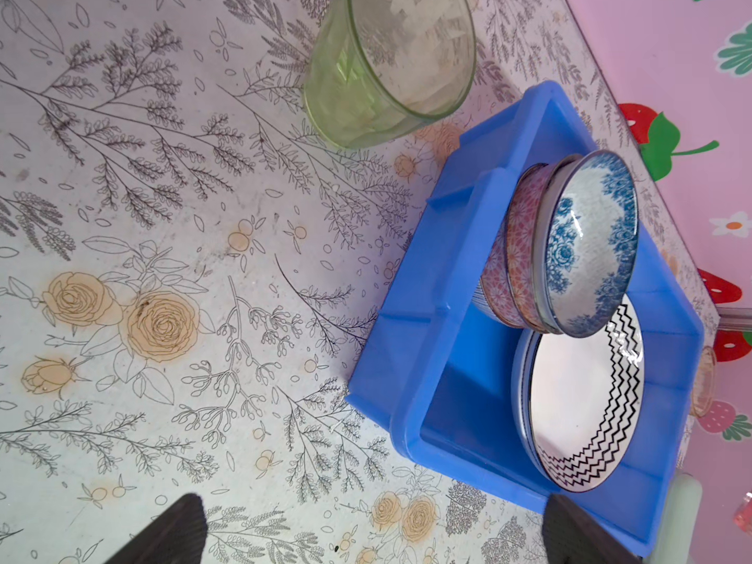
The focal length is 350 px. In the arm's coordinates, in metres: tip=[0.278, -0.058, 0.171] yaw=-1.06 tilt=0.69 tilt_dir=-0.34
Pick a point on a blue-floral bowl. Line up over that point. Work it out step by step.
Blue-floral bowl: at (587, 217)
Going straight down, the gripper lands at: (242, 389)
Error right in the image: about 0.245 m
Error up in the image: about 0.116 m
Image right, in the arm's axes = (cos(yaw), sin(yaw)) = (cos(-1.06), sin(-1.06)) = (0.489, -0.872)
Image up, in the arm's axes = (-sin(yaw), cos(yaw)) = (0.872, 0.489)
Move = error right * image right + error up * image up = 0.245 * (0.489, -0.872) + 0.116 * (0.872, 0.489) = (0.221, -0.157) m
New position = tip + move = (0.278, -0.058) + (0.221, -0.157) = (0.499, -0.215) m
Length of the move = sqrt(0.221^2 + (-0.157)^2) = 0.271 m
Already lined up (within 0.02 m)? 0.271 >= 0.02, so no
